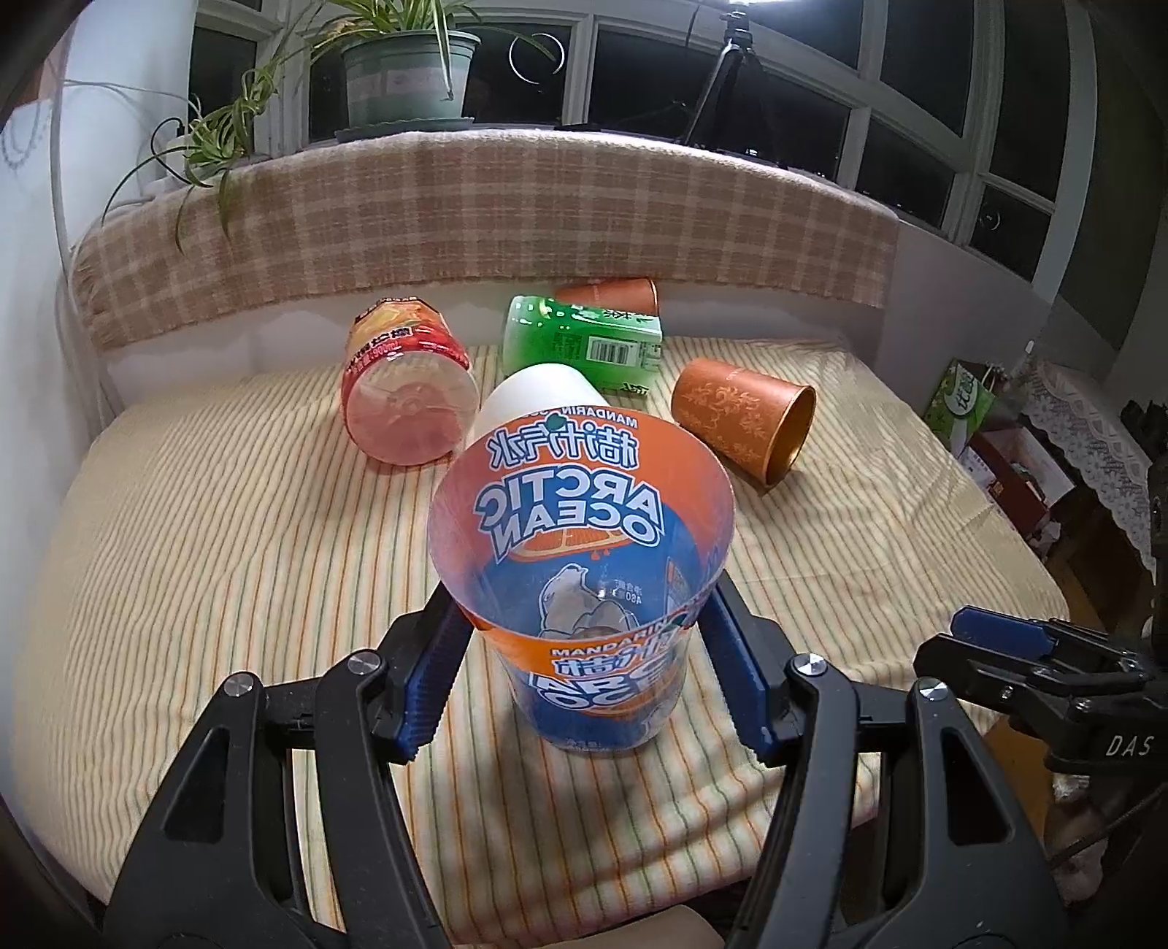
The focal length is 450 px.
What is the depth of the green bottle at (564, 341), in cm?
32.9
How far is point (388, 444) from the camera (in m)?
0.25
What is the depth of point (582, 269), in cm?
37.5
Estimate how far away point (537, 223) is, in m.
0.34
